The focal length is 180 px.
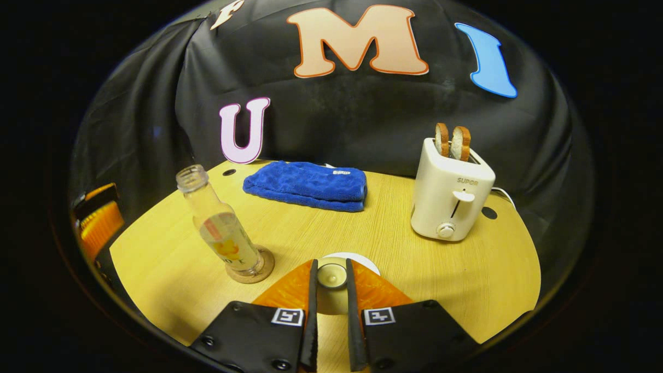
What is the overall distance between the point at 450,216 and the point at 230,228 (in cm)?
32.9

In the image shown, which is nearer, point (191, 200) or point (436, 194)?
point (191, 200)

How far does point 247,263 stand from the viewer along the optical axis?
0.21 metres

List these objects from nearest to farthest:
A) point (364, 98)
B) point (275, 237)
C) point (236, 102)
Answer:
1. point (275, 237)
2. point (364, 98)
3. point (236, 102)

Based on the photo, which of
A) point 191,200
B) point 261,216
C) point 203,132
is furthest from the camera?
point 203,132

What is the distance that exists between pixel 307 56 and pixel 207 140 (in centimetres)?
68.1

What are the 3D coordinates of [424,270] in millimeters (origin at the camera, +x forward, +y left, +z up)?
(228, -153, -157)

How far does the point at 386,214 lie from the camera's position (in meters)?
0.38

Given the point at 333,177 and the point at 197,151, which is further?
the point at 197,151

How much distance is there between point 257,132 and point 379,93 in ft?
1.53

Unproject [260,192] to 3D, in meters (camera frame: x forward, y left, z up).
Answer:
(0.443, 0.190, -0.019)

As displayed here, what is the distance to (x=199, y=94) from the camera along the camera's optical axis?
1.878ft

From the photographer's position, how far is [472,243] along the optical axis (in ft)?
0.83

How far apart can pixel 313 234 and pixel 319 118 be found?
40.9 centimetres

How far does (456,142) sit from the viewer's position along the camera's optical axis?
0.973ft

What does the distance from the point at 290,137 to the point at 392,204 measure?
0.45 m

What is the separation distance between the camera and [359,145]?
535 millimetres

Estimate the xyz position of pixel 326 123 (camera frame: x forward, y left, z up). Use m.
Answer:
(0.531, 0.017, 0.230)

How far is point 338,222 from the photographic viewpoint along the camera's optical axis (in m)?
0.36

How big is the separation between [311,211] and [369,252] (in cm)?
17.4

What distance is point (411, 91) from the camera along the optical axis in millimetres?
369

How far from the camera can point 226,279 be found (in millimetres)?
221

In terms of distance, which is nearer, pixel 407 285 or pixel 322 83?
pixel 407 285
